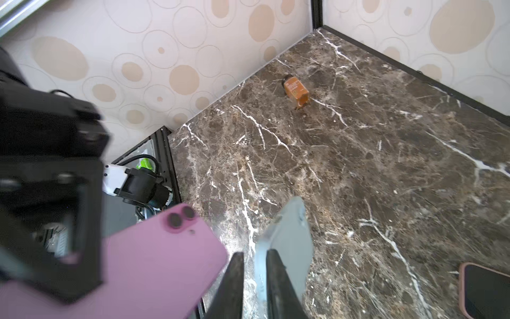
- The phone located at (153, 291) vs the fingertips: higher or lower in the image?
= lower
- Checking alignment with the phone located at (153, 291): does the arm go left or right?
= left
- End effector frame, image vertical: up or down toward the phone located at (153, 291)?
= down
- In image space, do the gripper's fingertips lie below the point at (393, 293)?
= no
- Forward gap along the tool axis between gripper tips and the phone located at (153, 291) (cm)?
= 0.6
